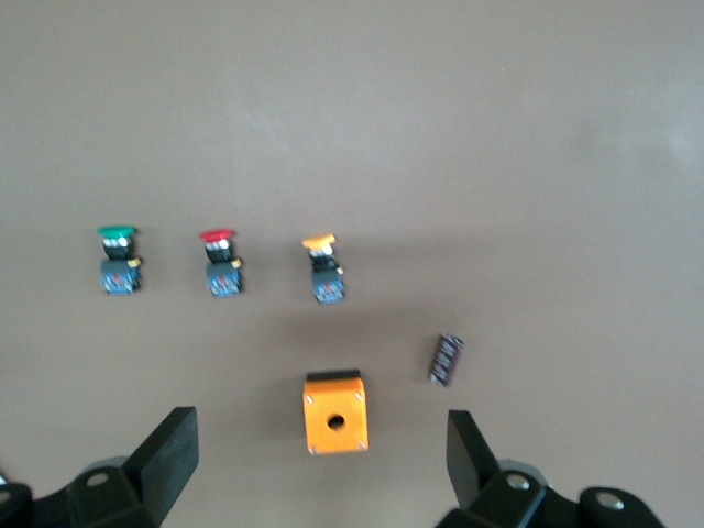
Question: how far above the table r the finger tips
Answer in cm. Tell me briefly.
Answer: I'd estimate 37.7 centimetres.

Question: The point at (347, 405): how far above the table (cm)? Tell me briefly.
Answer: Its height is 6.3 centimetres.

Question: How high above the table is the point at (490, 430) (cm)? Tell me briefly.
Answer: It's 0.0 centimetres up.

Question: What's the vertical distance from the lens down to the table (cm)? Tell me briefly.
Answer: It's 52.7 centimetres up.

